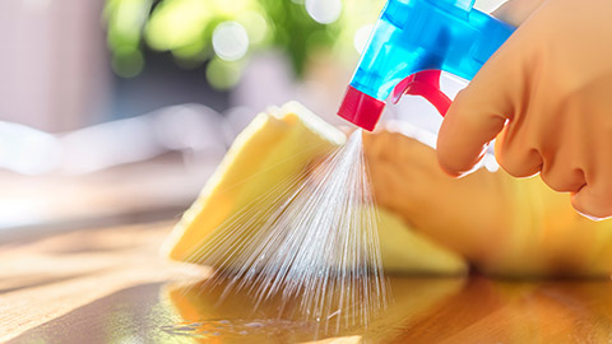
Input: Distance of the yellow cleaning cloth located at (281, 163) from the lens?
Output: around 0.653 meters
